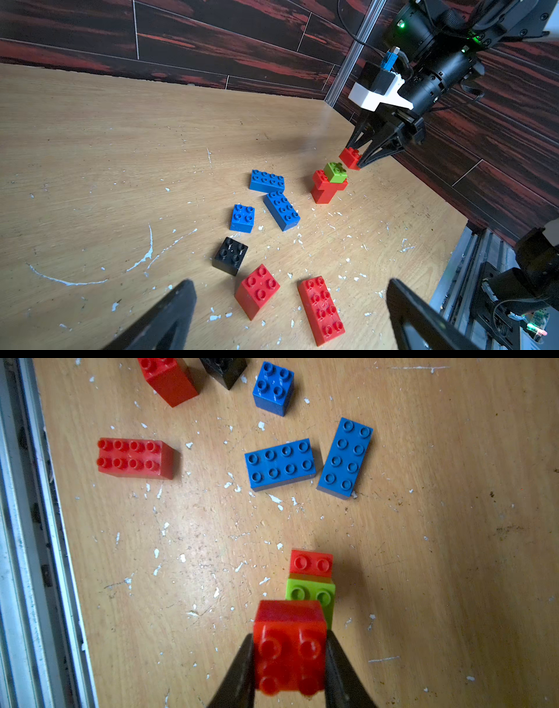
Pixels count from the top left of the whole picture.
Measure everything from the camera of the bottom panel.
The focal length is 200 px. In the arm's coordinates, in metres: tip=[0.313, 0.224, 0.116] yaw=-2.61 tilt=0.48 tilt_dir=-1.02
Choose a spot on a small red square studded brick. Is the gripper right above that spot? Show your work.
Small red square studded brick: at (288, 649)
Spot straight below the gripper: (283, 643)
Gap right in the image: about 0.003 m
Gap up in the image: about 0.005 m (measured parallel to the ground, though from here the point appears below the landing spot)
Image right, in the arm's axes = (cos(yaw), sin(yaw)) = (cos(-2.61), sin(-2.61)) = (-0.862, -0.507)
Image up, in the arm's axes = (-sin(yaw), cos(yaw)) = (0.507, -0.862)
Move = gap right * image right + gap up * image up = 0.003 * (-0.862, -0.507) + 0.005 * (0.507, -0.862) = (0.000, -0.006) m
Target = tip + move = (0.313, 0.224) + (0.000, -0.006) = (0.313, 0.218) m
Distance to move = sqrt(0.000^2 + (-0.006)^2) = 0.006 m
Lined up (within 0.02 m)? 0.006 < 0.02, so yes
